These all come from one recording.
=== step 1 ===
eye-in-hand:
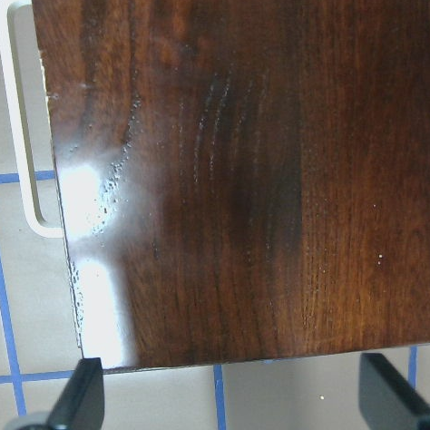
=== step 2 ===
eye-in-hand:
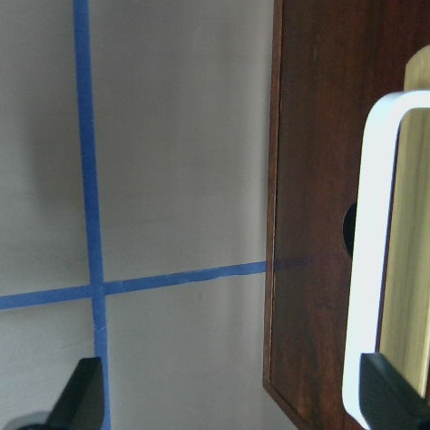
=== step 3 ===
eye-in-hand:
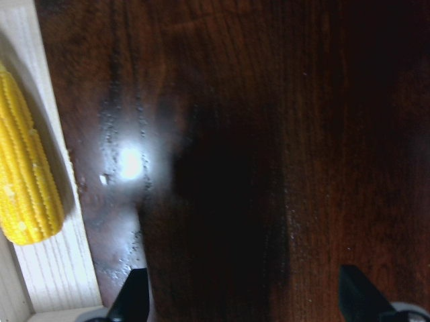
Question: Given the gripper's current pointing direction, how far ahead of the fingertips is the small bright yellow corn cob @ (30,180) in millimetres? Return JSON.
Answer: {"estimate_mm": 107}

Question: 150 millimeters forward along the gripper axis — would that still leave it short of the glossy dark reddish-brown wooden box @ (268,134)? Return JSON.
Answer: {"estimate": false}

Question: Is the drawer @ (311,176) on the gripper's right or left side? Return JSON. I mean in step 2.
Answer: {"estimate": "right"}

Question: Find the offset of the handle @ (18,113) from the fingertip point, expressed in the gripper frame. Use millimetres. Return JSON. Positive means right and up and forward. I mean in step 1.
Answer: {"right_mm": -136, "up_mm": 112, "forward_mm": 143}

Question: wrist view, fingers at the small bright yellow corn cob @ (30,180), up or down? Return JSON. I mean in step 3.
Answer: {"estimate": "up"}

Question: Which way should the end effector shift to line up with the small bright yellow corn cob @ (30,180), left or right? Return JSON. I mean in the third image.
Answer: {"estimate": "left"}

